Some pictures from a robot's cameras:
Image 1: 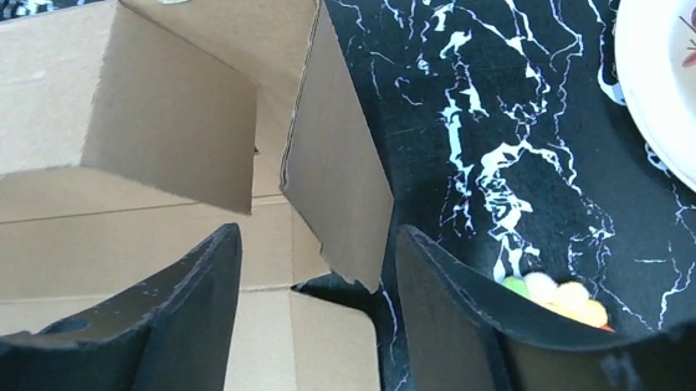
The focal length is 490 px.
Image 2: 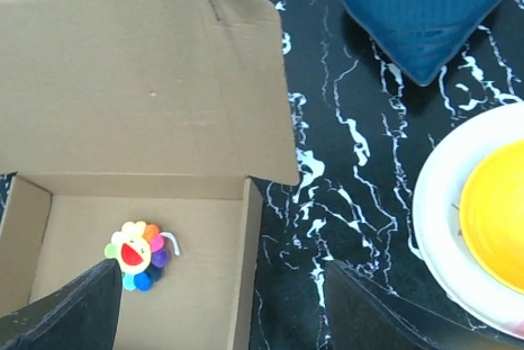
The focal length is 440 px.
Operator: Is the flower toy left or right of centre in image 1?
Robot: right
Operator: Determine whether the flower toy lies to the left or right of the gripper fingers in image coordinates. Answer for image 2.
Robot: left
